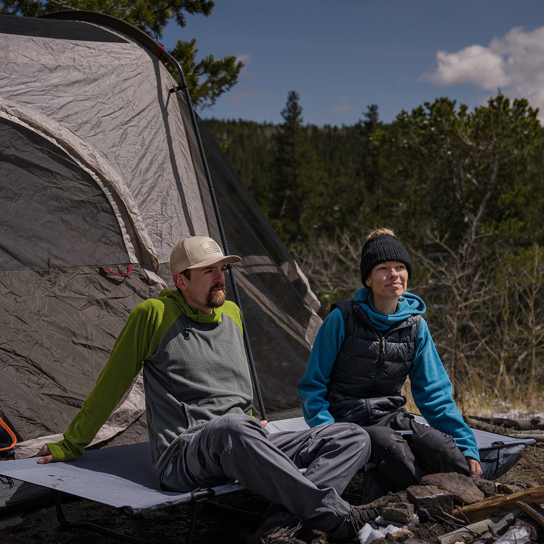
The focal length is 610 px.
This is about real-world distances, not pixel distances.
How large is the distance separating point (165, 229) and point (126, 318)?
579 millimetres

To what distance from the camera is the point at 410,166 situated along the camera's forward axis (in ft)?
42.3

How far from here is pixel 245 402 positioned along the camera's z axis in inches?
96.0

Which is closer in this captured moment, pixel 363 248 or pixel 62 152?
pixel 363 248

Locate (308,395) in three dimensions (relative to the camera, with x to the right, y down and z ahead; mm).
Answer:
(155, 528, 2610)

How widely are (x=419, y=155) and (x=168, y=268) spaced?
9.50 metres

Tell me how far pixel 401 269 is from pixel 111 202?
1675 mm

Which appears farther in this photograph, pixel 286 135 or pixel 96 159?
pixel 286 135

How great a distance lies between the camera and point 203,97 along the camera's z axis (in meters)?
7.64

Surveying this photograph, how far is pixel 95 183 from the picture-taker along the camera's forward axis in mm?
3347

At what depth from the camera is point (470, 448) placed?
8.44 feet

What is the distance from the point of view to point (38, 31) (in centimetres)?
352

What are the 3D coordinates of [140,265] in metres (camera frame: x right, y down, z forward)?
(-0.74, -0.04, 3.41)

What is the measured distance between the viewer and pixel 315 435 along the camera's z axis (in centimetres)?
236

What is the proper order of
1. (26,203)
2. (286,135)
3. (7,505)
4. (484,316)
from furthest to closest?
(286,135) → (484,316) → (26,203) → (7,505)

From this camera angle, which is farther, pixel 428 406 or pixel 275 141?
pixel 275 141

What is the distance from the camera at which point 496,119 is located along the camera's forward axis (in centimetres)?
1119

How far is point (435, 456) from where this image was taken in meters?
2.46

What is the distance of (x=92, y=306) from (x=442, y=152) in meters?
9.63

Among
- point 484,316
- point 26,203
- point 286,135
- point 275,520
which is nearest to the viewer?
point 275,520

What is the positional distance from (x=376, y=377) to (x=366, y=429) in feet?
0.79

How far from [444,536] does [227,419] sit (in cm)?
81

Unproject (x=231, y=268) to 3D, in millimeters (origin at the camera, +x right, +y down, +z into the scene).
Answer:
(-234, -19, 3495)
